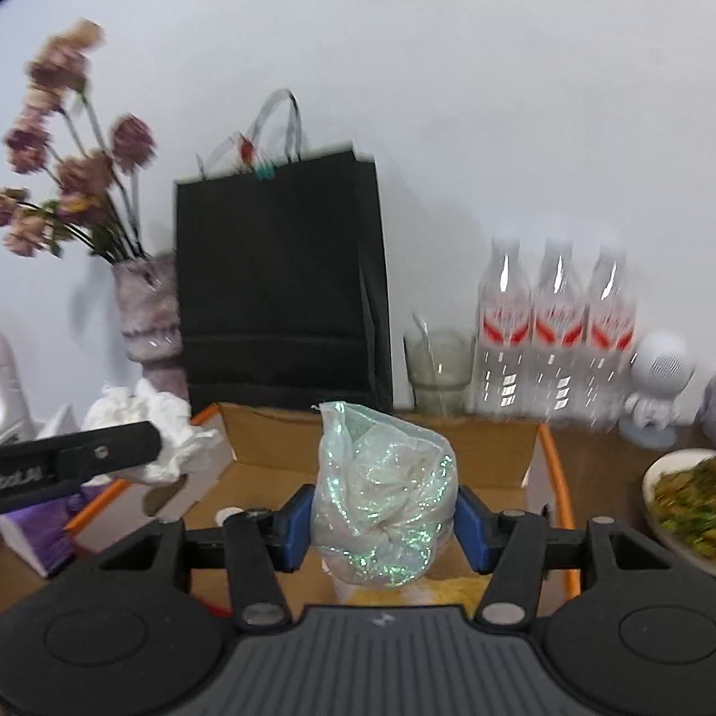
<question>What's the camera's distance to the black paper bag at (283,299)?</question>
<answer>Looks like 436 mm.</answer>
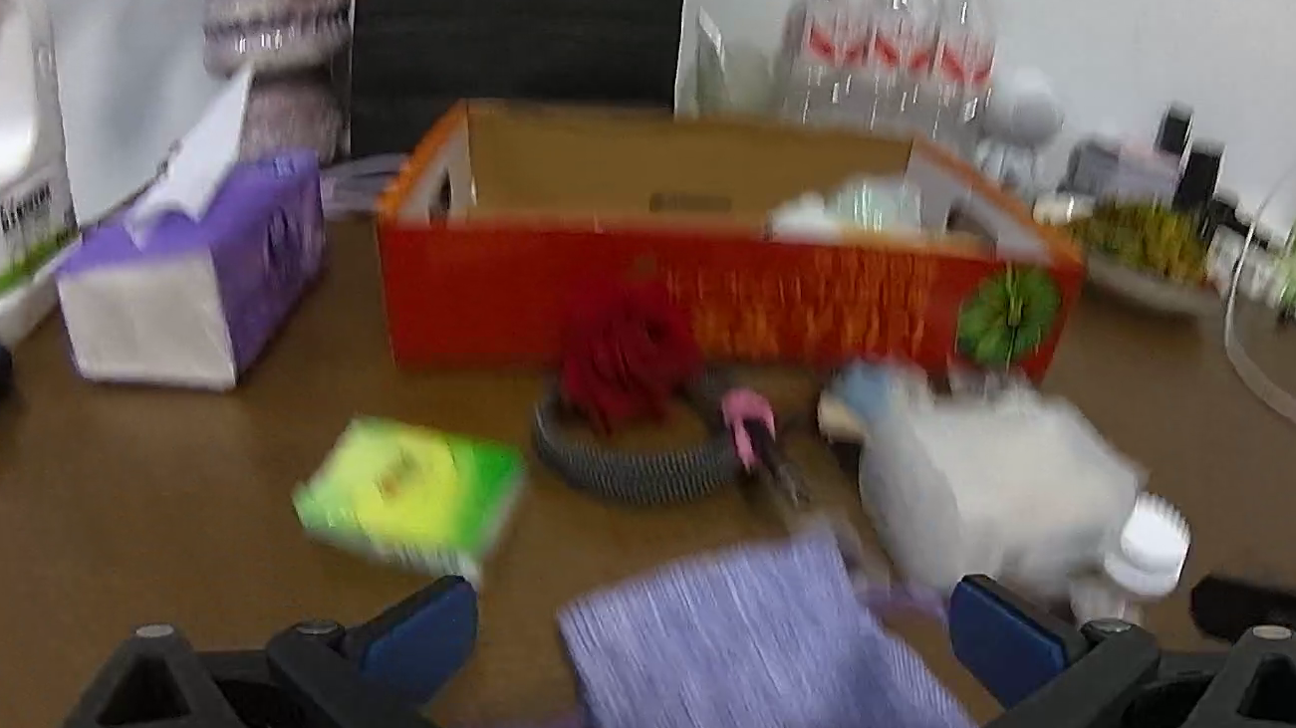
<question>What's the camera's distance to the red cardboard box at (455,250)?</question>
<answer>Looks like 280 mm.</answer>
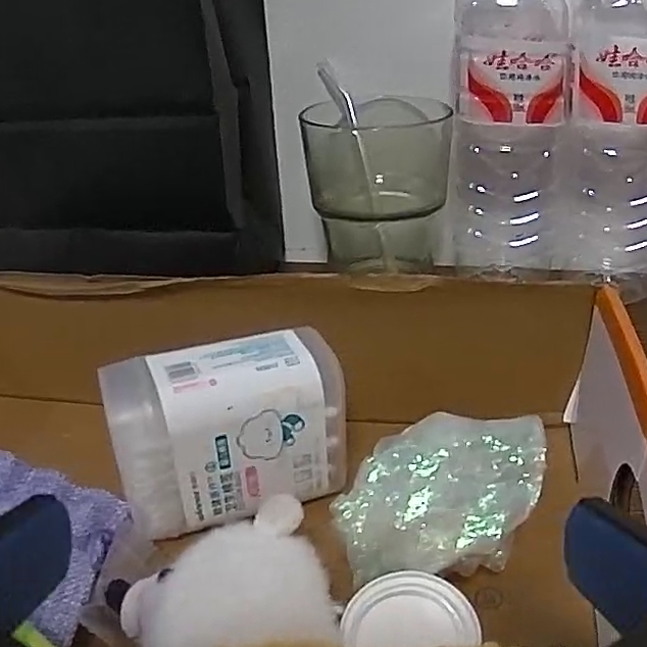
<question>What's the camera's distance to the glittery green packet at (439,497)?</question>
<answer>Looks like 226 mm.</answer>
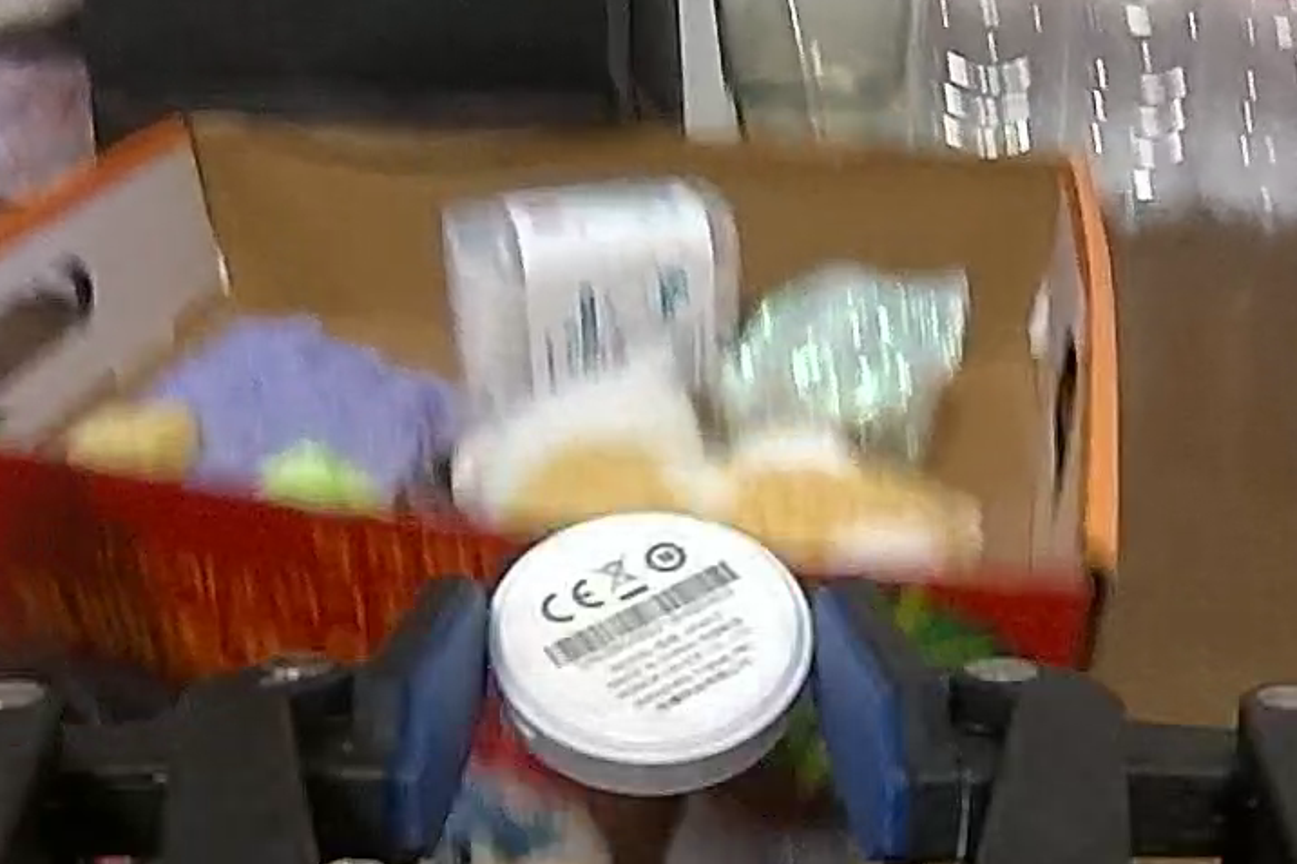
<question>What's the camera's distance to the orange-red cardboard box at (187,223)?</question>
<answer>Looks like 494 mm.</answer>
